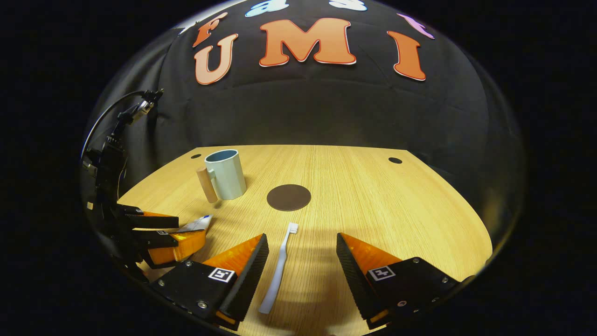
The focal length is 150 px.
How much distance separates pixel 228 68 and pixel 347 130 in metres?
0.616

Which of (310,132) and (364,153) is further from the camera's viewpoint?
(310,132)

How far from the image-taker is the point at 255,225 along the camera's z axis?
23.1 centimetres

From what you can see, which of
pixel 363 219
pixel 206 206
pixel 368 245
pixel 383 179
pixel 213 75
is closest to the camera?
pixel 368 245

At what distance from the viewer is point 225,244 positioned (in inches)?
7.41

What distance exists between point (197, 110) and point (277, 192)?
0.635 meters

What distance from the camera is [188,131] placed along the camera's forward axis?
0.560 metres

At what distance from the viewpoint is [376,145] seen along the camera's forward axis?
0.552 metres

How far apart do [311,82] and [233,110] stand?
1.185ft

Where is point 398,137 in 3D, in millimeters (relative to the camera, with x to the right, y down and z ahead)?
(399, -164, 506)

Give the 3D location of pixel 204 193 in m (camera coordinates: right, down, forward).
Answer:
(-0.242, 0.058, 0.311)

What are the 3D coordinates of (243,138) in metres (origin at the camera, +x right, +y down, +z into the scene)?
(-0.269, -0.179, 0.637)

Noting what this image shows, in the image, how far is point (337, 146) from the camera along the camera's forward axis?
0.576 m

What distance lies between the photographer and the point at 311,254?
0.179m

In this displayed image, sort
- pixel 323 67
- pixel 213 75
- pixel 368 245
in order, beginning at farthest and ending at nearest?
pixel 213 75 > pixel 323 67 > pixel 368 245

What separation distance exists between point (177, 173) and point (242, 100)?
0.426 m

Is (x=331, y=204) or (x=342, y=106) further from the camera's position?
(x=342, y=106)

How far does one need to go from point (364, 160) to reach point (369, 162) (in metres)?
0.022

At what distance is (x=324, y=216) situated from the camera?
0.249 metres

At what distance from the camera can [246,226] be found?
0.228m

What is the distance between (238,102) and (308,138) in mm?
359

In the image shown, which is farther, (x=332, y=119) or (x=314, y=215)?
(x=332, y=119)

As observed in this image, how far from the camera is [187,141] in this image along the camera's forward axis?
58.4 cm
